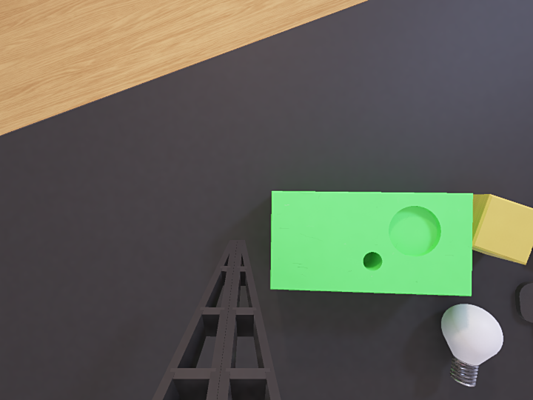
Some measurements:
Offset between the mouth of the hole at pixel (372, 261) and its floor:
1.9 cm
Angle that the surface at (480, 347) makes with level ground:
19°
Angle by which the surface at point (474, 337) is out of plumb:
62°
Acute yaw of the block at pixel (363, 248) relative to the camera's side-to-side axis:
1°
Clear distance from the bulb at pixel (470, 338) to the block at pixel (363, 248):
1.9 cm
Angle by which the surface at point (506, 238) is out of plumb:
90°
